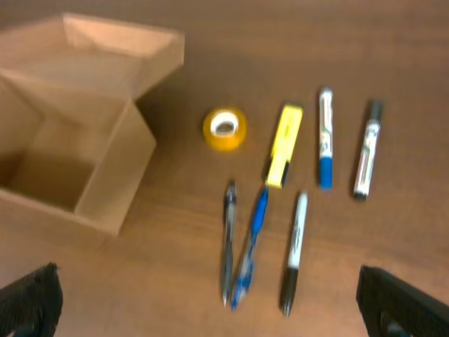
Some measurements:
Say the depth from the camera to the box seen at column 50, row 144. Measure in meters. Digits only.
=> 0.44
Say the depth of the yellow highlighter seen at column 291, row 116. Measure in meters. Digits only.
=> 0.40
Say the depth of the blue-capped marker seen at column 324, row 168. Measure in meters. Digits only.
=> 0.37
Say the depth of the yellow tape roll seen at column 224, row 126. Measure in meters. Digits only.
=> 0.42
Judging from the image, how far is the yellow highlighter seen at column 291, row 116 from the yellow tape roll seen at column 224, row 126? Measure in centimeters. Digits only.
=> 9
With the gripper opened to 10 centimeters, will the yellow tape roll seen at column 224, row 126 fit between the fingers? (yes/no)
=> yes
